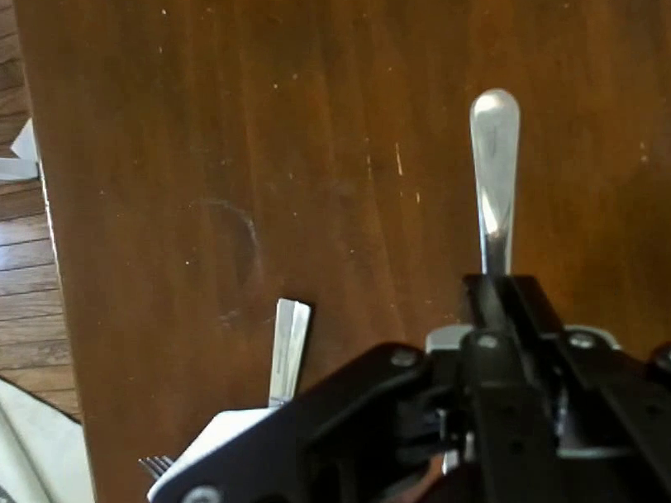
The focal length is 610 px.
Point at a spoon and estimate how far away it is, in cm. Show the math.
Pixel: (495, 154)
Opposite edges: (475, 182), (516, 182)
Size in the image = 516 - 475 = 41 px
Actual size ≈ 1.1 cm
Distance from the camera = focal length · actual size / size in the image = 610 · 1.1 / 41 = 16.4 cm
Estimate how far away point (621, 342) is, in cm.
27.2
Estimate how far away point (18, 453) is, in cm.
137.9
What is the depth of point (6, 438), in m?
1.38
